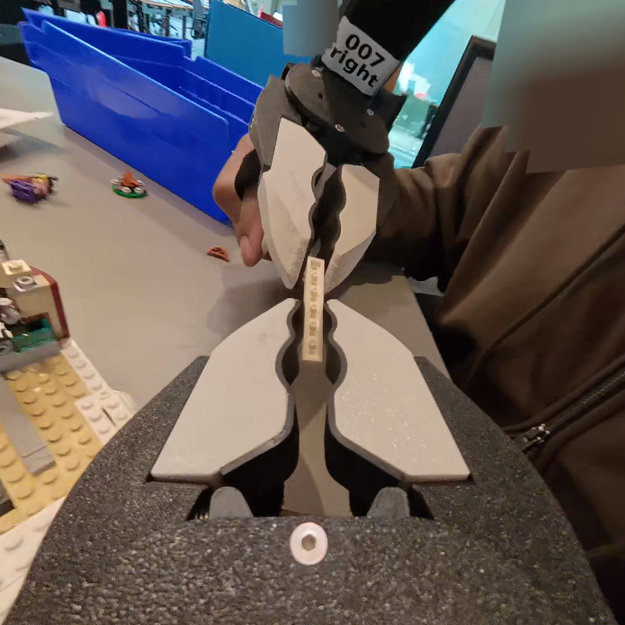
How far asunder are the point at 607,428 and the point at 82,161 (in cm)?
51.7

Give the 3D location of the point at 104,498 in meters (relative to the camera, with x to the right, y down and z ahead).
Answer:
(-0.039, 0.035, 0.057)

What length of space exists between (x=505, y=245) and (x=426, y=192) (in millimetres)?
125

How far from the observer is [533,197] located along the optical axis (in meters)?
0.261

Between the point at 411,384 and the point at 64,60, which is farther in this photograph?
the point at 64,60

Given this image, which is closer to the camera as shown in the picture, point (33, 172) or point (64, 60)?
point (33, 172)

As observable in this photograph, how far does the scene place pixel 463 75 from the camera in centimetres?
66.8

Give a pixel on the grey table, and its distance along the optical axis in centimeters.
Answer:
(138, 277), 25.5 centimeters

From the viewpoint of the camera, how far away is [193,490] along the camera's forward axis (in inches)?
2.32

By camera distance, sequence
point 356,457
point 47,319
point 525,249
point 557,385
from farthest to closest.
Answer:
1. point 525,249
2. point 557,385
3. point 47,319
4. point 356,457

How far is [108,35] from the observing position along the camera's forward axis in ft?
1.367

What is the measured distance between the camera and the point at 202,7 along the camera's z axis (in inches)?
182.74

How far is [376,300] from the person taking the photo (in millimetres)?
343

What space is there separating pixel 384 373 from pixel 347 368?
0.033 feet

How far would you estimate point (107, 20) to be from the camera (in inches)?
141.31

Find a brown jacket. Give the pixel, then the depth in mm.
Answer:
(547, 318), 215 mm

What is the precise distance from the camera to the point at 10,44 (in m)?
1.515

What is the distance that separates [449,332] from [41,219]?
1.247 ft

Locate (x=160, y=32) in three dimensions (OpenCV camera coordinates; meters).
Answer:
(-2.055, -3.778, 4.507)
